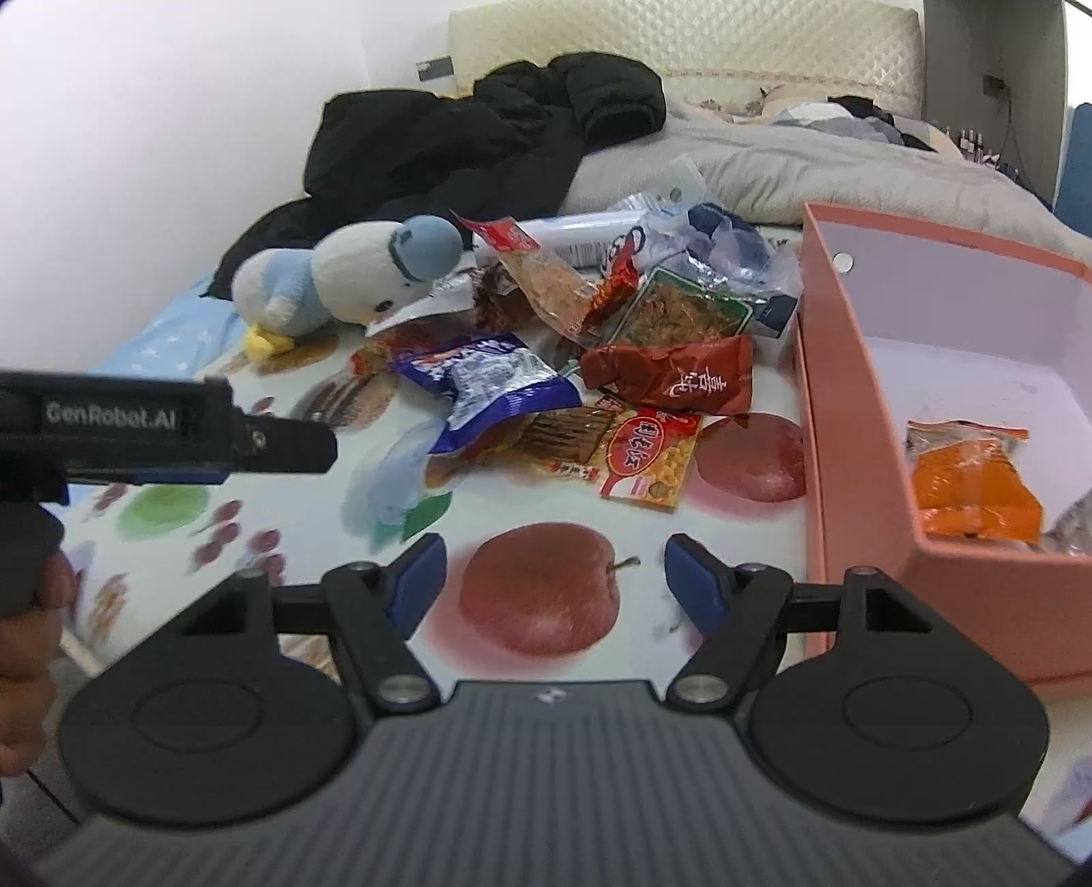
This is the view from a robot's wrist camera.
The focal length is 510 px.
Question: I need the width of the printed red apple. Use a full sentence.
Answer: The real-world width of the printed red apple is close to 8.2 cm.

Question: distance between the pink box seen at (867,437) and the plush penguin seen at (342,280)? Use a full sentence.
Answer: A straight line from the pink box to the plush penguin would be 44.2 cm long.

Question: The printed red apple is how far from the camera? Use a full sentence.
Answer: In camera coordinates, the printed red apple has a depth of 24.8 cm.

